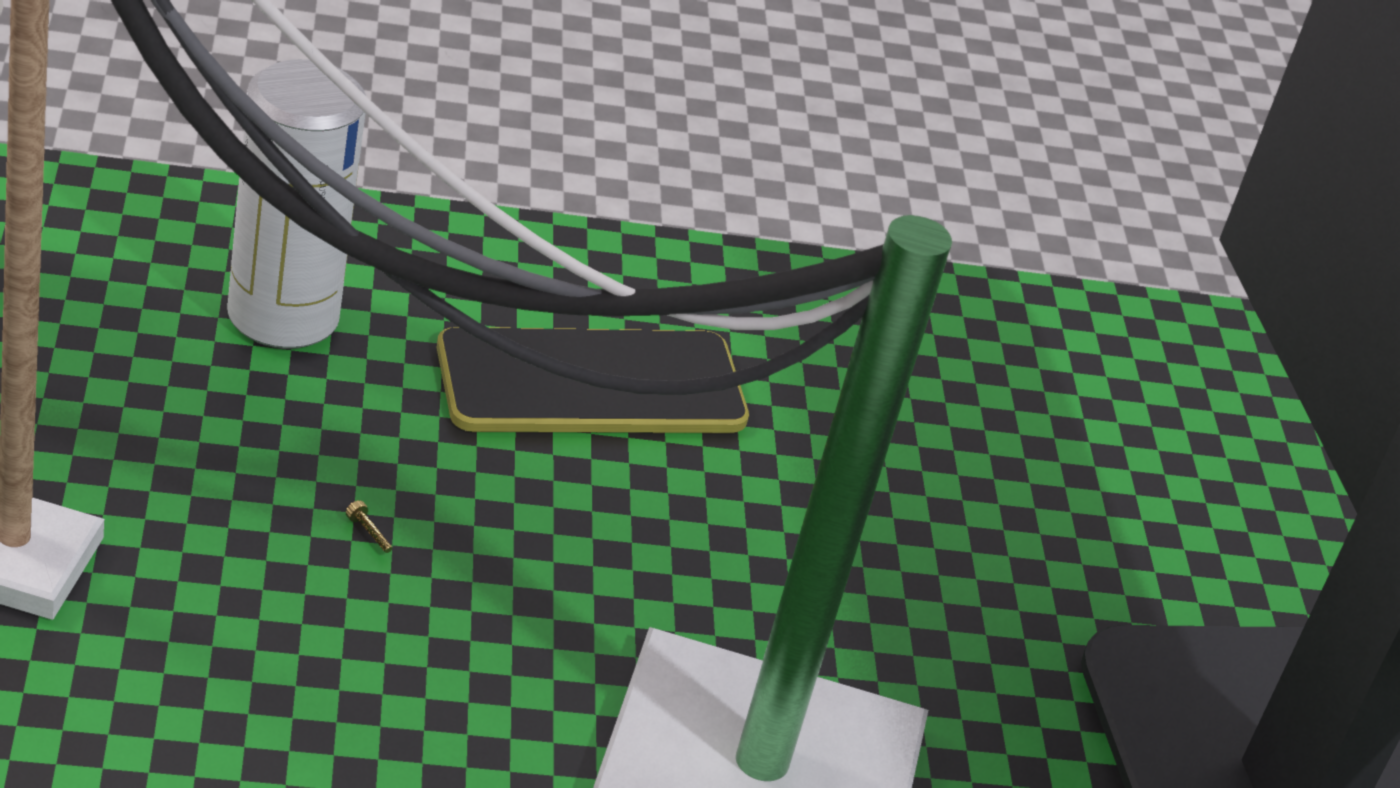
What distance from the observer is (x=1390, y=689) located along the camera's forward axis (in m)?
1.041

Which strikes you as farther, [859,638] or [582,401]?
[582,401]

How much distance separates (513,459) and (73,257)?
0.792ft

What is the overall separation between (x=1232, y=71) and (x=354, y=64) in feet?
3.421

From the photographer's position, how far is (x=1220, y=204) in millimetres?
2882

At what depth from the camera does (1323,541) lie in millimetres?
1284

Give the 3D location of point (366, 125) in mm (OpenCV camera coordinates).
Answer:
(-340, -274, 2696)

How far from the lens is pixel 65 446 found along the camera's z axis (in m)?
1.171

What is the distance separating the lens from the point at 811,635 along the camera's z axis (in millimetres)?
1023

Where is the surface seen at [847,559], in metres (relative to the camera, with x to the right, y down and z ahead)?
(0.056, 0.063, 1.000)

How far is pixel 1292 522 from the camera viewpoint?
4.236ft

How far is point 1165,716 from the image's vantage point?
45.53 inches

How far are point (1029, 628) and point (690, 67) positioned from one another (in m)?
1.764

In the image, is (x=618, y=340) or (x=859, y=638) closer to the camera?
(x=859, y=638)

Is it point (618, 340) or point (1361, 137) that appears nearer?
point (1361, 137)

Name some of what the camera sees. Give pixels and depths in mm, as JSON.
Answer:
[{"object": "bolt", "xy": [360, 516], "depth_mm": 1163}, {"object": "phone", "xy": [573, 406], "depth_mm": 1244}]

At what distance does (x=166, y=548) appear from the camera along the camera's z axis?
1.135 meters

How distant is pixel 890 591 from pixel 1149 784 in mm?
150
